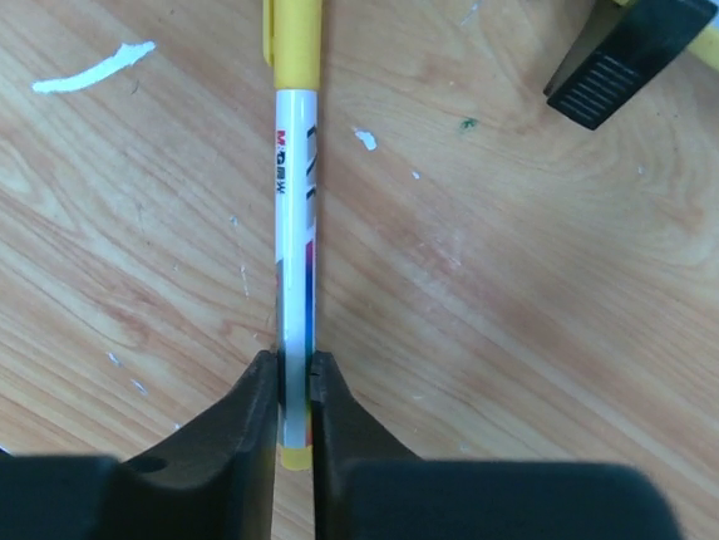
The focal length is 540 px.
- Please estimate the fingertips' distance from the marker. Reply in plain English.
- Looks like 43 millimetres.
